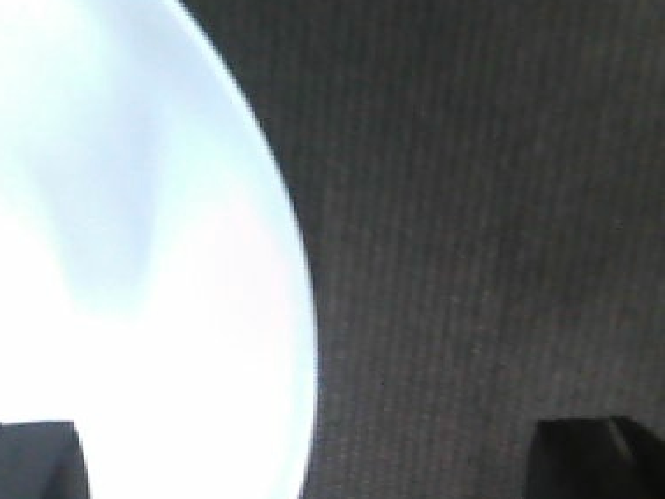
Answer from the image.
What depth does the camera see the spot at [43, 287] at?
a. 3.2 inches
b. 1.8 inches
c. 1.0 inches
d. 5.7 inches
d
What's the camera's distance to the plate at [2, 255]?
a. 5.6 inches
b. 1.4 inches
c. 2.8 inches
a
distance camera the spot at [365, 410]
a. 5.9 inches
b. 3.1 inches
a
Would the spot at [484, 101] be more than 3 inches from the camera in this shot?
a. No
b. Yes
b
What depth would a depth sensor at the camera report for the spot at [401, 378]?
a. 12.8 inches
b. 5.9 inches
b
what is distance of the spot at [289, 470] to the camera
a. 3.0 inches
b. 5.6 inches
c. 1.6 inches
b
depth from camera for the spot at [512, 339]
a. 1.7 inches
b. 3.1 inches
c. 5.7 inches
c
